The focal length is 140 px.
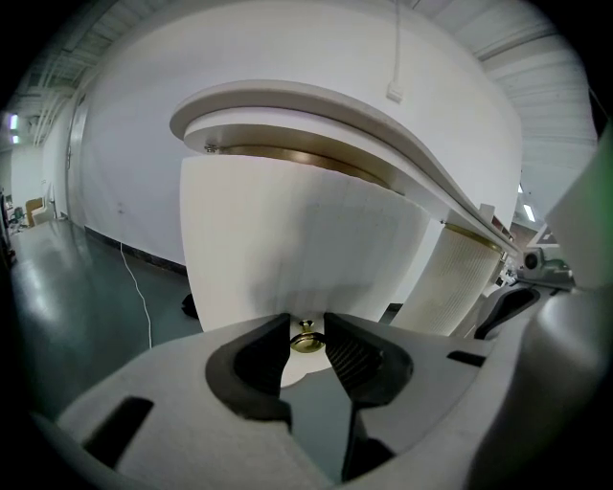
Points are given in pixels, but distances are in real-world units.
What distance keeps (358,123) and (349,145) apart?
0.022m

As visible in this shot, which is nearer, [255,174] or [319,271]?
[255,174]

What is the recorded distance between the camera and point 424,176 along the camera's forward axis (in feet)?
0.462

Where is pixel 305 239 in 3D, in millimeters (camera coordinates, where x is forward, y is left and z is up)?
(91, 1, 3)

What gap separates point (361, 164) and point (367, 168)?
0.47 inches

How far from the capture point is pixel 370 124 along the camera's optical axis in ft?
0.283

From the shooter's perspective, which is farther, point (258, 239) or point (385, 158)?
point (385, 158)

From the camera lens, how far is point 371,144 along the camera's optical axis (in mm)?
116

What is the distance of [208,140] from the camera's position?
131mm

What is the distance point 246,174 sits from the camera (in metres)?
0.076

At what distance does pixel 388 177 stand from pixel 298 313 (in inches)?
6.73

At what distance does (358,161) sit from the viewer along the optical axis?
0.436ft

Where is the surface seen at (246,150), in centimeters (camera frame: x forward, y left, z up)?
(15.6, 7.6, 11.8)

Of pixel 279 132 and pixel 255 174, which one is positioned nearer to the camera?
pixel 255 174

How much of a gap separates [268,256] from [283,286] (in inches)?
0.95

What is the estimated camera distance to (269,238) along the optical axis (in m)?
0.088

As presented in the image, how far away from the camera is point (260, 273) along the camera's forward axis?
0.313ft

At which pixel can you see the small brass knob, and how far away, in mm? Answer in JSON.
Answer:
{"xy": [306, 338], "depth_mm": 96}
